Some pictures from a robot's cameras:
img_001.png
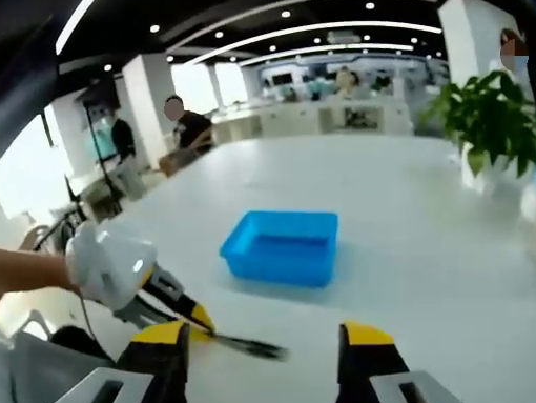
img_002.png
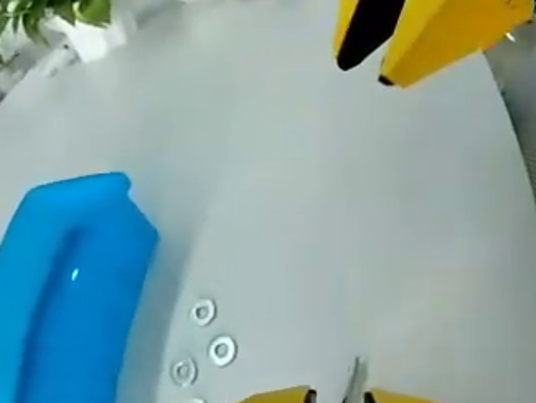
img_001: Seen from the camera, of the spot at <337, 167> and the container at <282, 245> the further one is the spot at <337, 167>.
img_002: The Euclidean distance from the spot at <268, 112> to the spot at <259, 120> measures 0.4 inches.
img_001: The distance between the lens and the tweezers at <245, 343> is 9.5 inches.
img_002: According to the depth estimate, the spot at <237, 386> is 6.0 inches from the camera.
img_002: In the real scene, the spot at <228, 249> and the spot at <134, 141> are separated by 7.0 inches, point to point.
